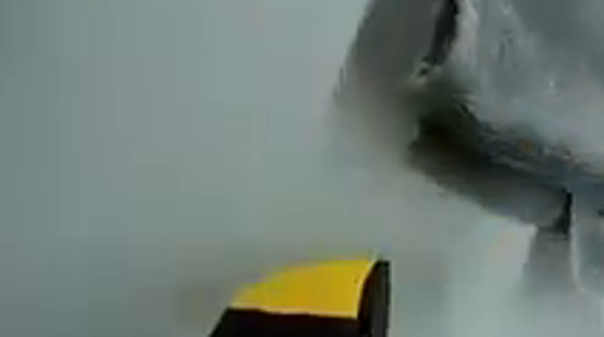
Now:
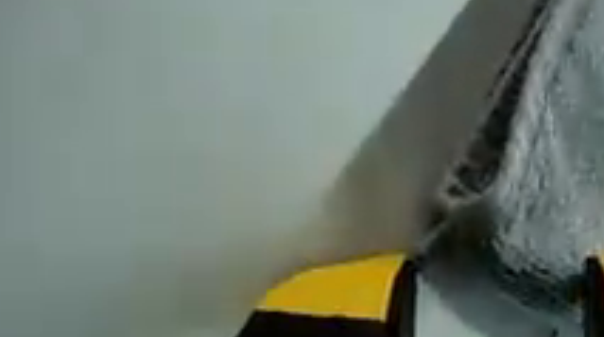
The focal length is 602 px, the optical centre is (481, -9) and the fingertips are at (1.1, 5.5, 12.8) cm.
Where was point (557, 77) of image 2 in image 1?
out of view
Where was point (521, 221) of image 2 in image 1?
[488, 83]
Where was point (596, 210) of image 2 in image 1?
[569, 73]
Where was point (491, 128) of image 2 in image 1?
[446, 14]
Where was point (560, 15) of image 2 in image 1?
out of view
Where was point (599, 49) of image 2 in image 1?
out of view
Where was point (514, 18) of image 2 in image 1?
out of view
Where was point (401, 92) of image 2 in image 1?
[365, 10]
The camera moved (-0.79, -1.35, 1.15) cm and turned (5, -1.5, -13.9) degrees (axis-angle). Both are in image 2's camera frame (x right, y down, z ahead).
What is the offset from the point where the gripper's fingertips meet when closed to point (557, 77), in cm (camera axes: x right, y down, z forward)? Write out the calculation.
In image 1: out of view, so can't triangulate
Depth ≈ 14.7 cm
Right of the camera = (x - centre x) · depth / focal length = (557 - 481) · 14.7 / 602 = 1.9 cm
Down from the camera = (y - centre y) · depth / focal length = (77 - (-9)) · 14.7 / 602 = 2.1 cm
Offset = (right, down, depth) - fingertips = (1.9, 2.1, 14.7) - (1.1, 5.5, 12.8) = (0.8, -3.4, 1.9) cm
Between the fingers? no
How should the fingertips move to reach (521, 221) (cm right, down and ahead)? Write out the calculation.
In image 1: (488, 83)
Lens distortion: too large to triangulate
Depth ≈ 12.4 cm
Right of the camera ≈ 0.9 cm
Down from the camera ≈ 5.0 cm
Offset = (right, down, depth) - fingertips = (0.9, 5.0, 12.4) - (1.1, 5.5, 12.8) = (-0.2, -0.5, -0.4) cm
Between the fingers? yes
